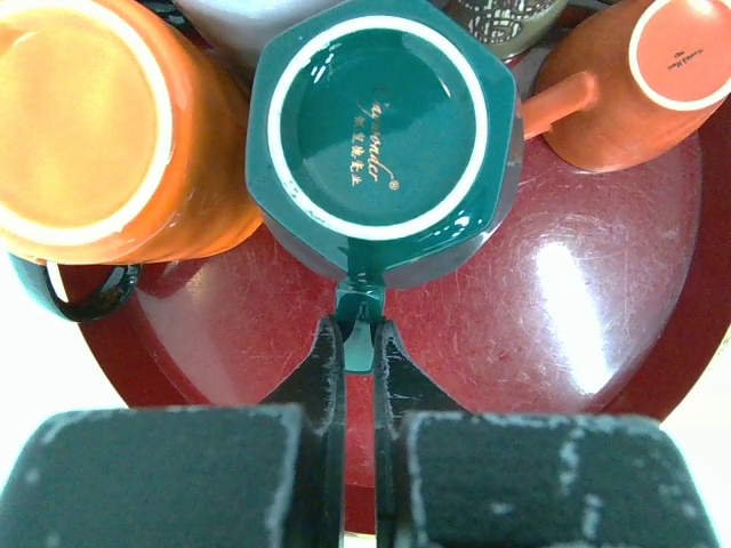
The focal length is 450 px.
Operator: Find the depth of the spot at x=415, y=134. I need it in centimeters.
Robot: 11.0 centimeters
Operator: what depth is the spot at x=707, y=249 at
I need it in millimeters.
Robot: 189 millimeters
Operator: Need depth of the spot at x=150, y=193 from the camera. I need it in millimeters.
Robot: 122 millimeters
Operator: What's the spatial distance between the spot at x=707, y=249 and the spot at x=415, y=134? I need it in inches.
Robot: 6.2 inches
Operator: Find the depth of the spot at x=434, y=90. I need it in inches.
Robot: 4.3 inches
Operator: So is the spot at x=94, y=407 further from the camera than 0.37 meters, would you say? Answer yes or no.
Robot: No
